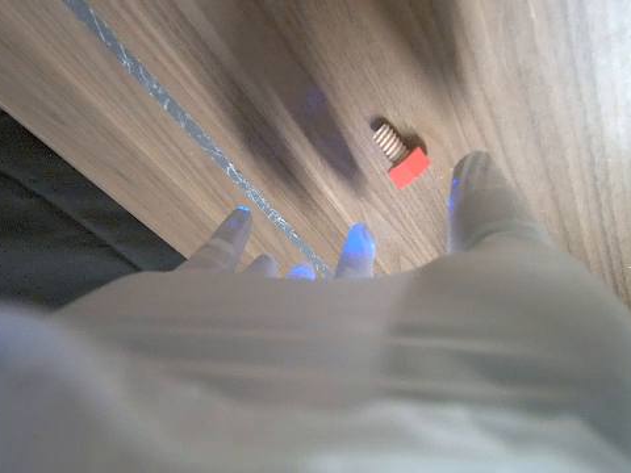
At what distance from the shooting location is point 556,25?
0.121m

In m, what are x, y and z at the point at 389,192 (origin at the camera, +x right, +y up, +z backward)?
(0.054, 0.029, -0.214)

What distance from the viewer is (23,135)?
0.358m

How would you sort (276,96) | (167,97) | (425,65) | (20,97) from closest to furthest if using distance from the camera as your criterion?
(425,65), (276,96), (167,97), (20,97)

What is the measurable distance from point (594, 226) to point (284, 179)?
8.16 inches

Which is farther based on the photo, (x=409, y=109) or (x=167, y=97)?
(x=167, y=97)

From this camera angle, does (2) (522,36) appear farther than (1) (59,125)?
No

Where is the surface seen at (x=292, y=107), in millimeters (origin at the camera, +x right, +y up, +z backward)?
(-15, 78, -193)

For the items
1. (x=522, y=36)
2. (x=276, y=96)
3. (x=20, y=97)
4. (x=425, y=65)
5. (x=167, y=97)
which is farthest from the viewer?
(x=20, y=97)

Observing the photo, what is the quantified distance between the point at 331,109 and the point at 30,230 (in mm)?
403

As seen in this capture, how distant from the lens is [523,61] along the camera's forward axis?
0.132 metres

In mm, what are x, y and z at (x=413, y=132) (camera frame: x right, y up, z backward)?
(57, 56, -174)

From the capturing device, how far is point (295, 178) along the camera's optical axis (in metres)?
0.241

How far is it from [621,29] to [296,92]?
146 mm

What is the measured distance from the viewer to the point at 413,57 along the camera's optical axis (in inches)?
5.79

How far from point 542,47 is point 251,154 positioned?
7.34 inches

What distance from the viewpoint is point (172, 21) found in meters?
0.181

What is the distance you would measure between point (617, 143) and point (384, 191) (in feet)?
0.388

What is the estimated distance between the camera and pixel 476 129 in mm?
160

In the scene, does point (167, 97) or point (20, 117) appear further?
point (20, 117)

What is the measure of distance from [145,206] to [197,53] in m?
0.263

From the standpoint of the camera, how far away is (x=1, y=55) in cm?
27.0

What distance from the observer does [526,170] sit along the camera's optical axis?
166 mm
